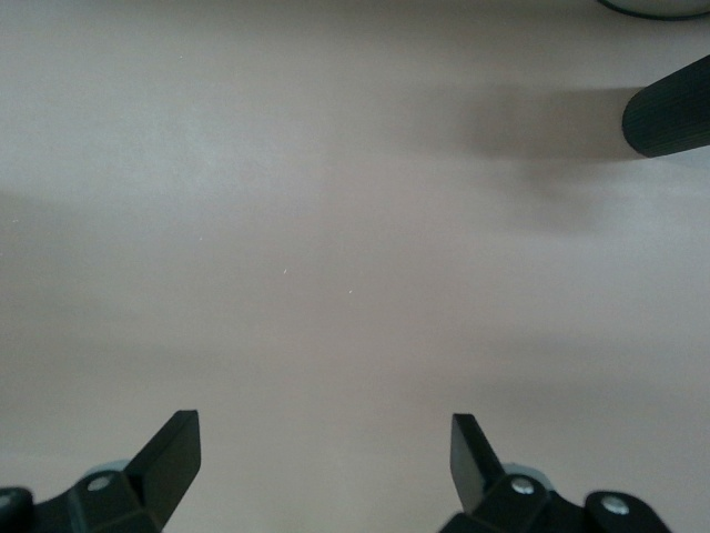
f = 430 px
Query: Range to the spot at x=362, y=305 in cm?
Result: Estimated at 62.4 centimetres.
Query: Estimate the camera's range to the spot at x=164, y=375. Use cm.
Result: It's roughly 64.9 centimetres from the lens.
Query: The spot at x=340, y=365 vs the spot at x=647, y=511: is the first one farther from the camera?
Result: Yes.
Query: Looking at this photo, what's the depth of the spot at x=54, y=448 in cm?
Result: Depth: 67.0 centimetres.
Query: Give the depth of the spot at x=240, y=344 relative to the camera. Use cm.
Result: The depth is 63.8 centimetres.
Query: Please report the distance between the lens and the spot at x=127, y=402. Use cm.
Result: Estimated at 65.6 centimetres.
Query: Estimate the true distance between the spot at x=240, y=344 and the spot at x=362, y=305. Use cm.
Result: Roughly 19.1 centimetres in a straight line.
